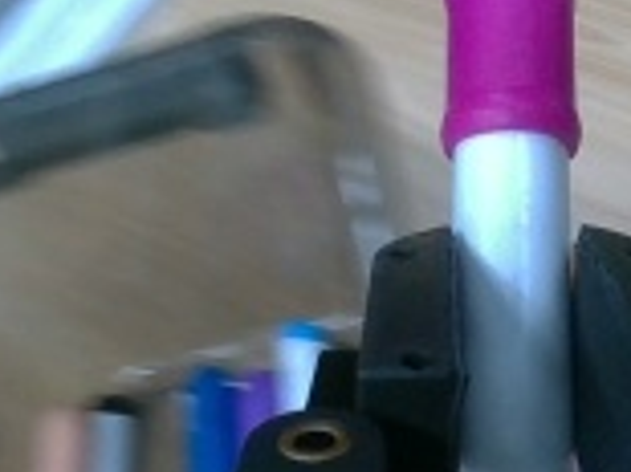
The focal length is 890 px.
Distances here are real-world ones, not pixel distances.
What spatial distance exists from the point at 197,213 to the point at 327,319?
0.272ft

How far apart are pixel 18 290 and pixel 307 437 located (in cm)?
33.9

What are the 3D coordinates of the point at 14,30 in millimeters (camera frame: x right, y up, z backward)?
(-149, 103, -471)

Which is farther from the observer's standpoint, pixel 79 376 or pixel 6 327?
pixel 6 327

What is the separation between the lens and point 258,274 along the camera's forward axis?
349mm

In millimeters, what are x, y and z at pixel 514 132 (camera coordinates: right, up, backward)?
(24, 12, -104)

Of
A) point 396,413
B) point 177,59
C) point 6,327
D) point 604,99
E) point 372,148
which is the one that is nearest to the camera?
point 396,413

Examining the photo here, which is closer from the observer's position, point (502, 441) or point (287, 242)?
point (502, 441)

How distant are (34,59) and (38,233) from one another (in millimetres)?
101

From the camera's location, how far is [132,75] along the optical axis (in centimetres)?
23.8

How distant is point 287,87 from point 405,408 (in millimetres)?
169

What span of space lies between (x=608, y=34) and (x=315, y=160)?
15.8 cm

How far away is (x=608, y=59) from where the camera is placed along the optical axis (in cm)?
34.5

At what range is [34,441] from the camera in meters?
0.347

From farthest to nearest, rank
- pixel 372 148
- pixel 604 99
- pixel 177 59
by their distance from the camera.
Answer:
pixel 604 99 > pixel 177 59 > pixel 372 148

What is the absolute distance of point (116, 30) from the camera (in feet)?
1.465

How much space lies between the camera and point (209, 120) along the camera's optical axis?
245 millimetres

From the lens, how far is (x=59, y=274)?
386 millimetres

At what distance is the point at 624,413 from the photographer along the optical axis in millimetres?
77

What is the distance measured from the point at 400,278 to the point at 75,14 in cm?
40.6

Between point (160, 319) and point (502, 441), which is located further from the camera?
point (160, 319)

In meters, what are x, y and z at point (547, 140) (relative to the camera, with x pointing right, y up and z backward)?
(0.028, 0.012, -0.105)

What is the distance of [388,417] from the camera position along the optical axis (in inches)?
3.00
